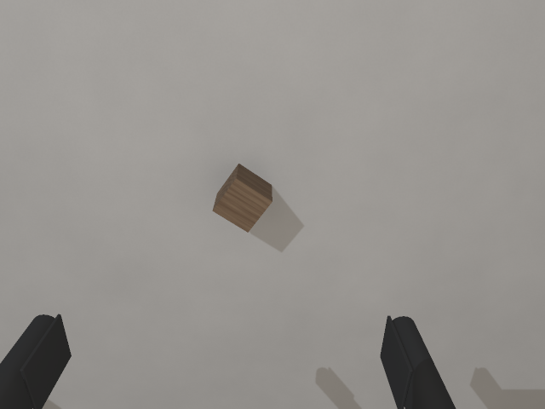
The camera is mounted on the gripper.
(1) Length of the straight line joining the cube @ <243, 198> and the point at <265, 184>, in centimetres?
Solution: 2.0 centimetres
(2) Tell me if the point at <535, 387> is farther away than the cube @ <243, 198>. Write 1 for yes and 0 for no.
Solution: 1
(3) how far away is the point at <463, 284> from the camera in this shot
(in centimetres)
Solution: 25.3 centimetres
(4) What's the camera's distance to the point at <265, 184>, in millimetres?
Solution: 215 millimetres
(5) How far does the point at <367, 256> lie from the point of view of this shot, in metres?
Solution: 0.242 metres
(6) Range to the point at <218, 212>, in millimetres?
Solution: 204 millimetres
